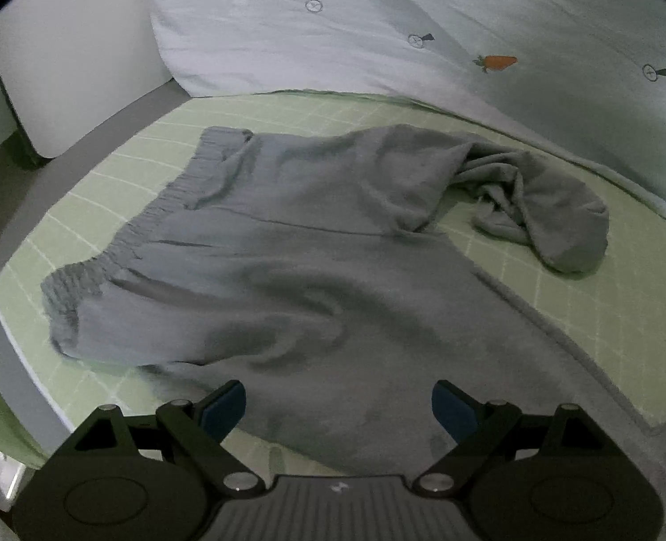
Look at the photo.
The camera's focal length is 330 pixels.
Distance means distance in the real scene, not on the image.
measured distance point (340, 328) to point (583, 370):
19.6 centimeters.
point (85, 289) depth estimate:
24.2 centimeters.
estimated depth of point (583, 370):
19.2 centimeters.
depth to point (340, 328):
22.3 centimeters.
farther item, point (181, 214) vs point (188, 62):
Point (188, 62).
